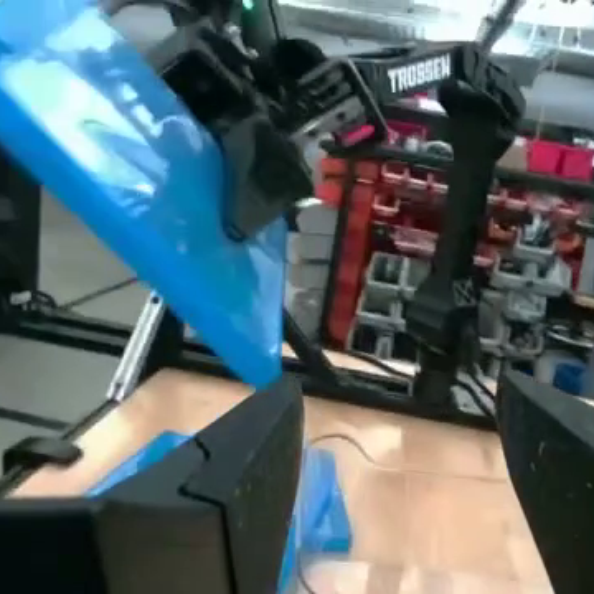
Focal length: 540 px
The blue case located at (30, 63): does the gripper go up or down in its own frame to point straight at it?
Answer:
Up.
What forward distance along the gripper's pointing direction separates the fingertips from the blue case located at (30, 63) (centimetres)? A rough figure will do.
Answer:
10 centimetres.
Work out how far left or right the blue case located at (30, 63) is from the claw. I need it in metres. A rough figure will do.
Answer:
Left 0.12 metres.
